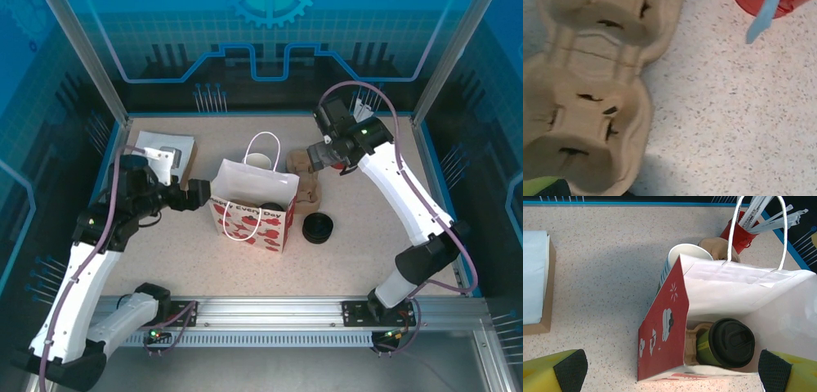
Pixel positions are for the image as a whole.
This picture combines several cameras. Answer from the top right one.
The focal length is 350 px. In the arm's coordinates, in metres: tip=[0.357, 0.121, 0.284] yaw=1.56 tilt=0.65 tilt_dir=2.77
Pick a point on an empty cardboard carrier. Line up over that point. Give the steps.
Empty cardboard carrier: at (592, 51)
Where the gripper would land: (655, 136)
Error right in the image ≈ -0.053 m
Error up in the image ≈ 0.066 m
Image right, in the arm's axes = (cos(yaw), sin(yaw)) = (cos(1.56), sin(1.56)) = (0.011, 1.000)
Image up, in the arm's axes = (-sin(yaw), cos(yaw)) = (-1.000, 0.011)
Move = error right × image right + error up × image up = -0.053 × (0.011, 1.000) + 0.066 × (-1.000, 0.011) = (-0.067, -0.052) m
Target = tip + move = (0.357, 0.121) + (-0.067, -0.052) = (0.290, 0.069) m
Distance to move = √((-0.067)² + (-0.052)²) = 0.085 m
Lined up before moving (within 0.02 m)? 0.085 ≥ 0.02, so no
